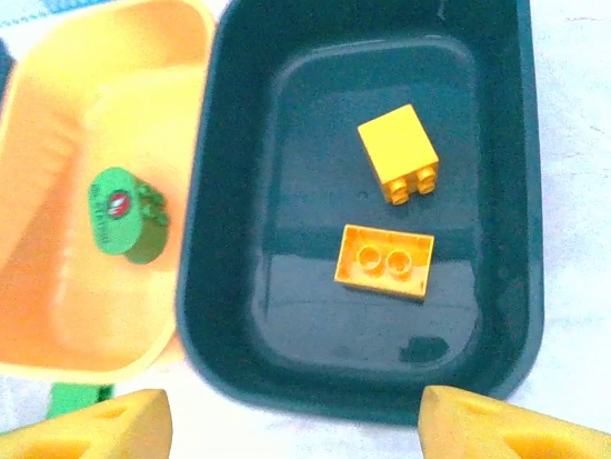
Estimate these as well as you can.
To be level with the yellow-orange bin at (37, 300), the gripper must still advance 19 centimeters.
The horizontal offset in the image from the tool tip to the yellow-orange bin is 18 centimeters left.
